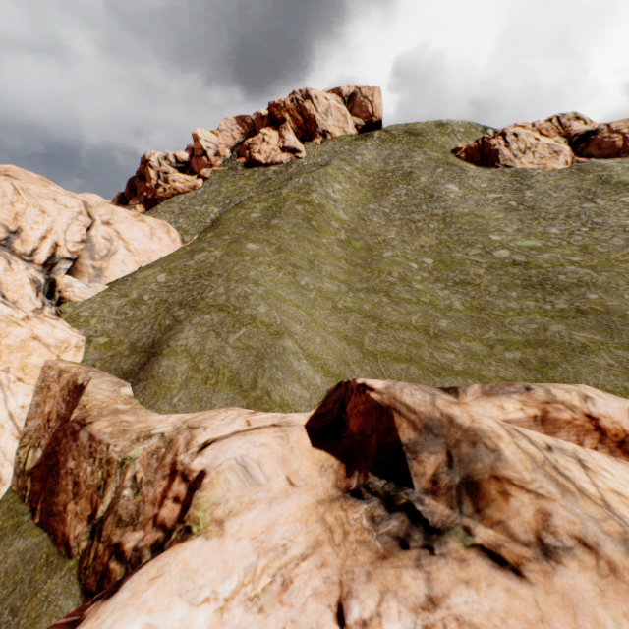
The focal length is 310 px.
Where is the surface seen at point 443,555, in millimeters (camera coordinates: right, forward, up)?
(2782, 6770, -5193)

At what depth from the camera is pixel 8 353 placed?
45.2ft

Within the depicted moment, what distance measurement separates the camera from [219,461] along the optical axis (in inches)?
364

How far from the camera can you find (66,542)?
9539 mm

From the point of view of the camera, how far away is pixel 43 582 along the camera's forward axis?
8.91 meters

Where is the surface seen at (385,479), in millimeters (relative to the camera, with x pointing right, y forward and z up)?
(2053, 9062, -4744)

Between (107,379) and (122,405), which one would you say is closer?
(122,405)

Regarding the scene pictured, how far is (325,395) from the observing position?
1403cm

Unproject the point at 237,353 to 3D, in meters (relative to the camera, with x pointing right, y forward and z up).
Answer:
(-3.70, 15.06, -1.86)

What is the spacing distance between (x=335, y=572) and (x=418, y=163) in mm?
55272

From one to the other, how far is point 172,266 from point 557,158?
51.3m

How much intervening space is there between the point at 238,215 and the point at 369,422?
1071 inches

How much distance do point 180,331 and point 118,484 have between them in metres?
7.84

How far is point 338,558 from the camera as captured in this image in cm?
714

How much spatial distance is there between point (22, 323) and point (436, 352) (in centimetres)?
2064

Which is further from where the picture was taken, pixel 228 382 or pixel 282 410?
pixel 228 382

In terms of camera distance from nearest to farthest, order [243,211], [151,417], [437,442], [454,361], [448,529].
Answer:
[448,529] < [437,442] < [151,417] < [454,361] < [243,211]

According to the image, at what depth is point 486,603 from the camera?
5844 mm

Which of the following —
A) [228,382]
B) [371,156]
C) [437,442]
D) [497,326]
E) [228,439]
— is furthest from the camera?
[371,156]

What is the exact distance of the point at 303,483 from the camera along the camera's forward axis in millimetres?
9664

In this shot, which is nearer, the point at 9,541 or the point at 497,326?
the point at 9,541

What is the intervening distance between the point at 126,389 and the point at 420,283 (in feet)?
64.7

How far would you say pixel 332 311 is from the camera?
785 inches
